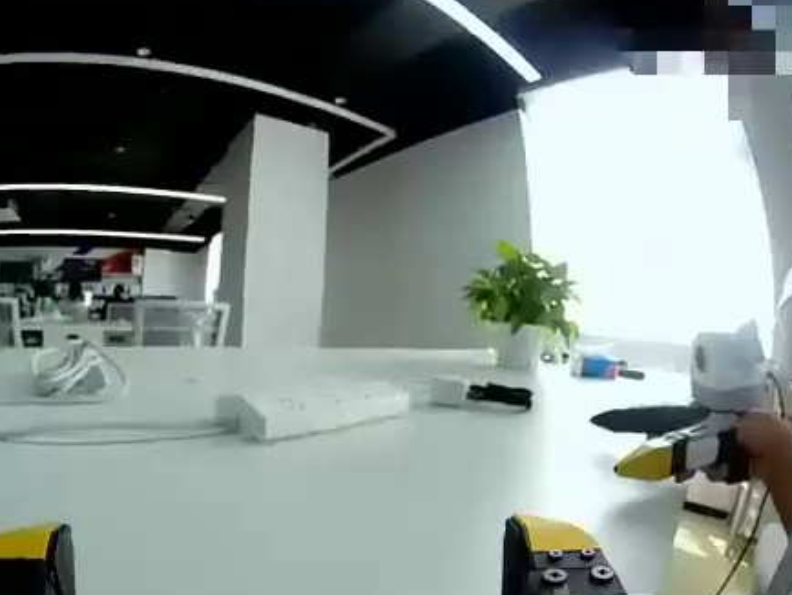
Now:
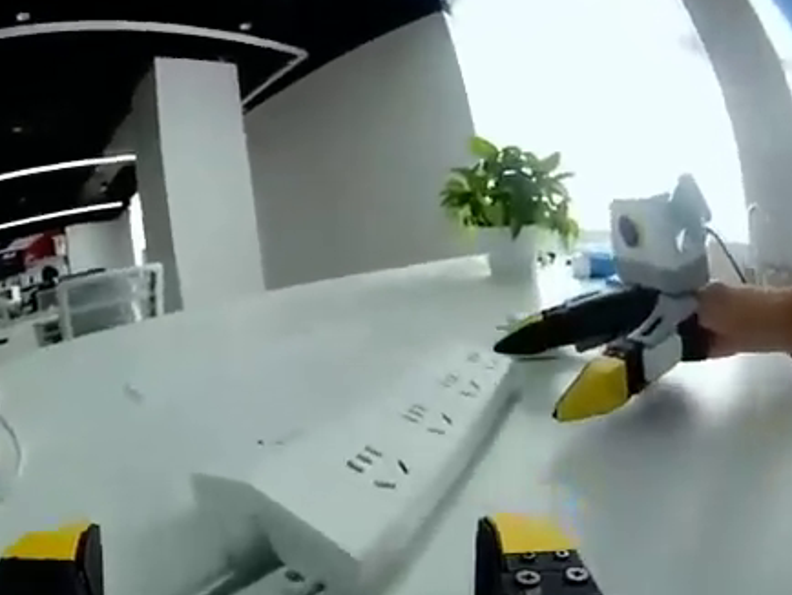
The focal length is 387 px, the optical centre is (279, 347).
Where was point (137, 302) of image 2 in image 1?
[200, 333]
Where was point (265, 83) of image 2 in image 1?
[353, 155]
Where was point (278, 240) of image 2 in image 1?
[340, 305]
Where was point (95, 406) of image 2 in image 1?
[165, 382]
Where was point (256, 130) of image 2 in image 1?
[338, 198]
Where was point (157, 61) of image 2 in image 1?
[257, 117]
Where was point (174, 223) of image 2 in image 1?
[248, 271]
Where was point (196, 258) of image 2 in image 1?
[261, 307]
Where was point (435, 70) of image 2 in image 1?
[504, 167]
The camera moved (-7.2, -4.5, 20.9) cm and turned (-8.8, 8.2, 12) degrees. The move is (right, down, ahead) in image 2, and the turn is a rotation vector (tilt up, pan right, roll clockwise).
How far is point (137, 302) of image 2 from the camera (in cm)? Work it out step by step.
In image 1: (200, 333)
Lens distortion: small
Without the rotation = (200, 333) rotated by (8.8, -8.2, -12) degrees = (131, 295)
Shift in y = 295 - 302 = -7 px, too small to triangulate
Depth by eye ≈ 146.1 cm
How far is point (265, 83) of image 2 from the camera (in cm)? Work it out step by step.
In image 1: (353, 155)
Lens distortion: too large to triangulate
Depth by eye ≈ 291.4 cm
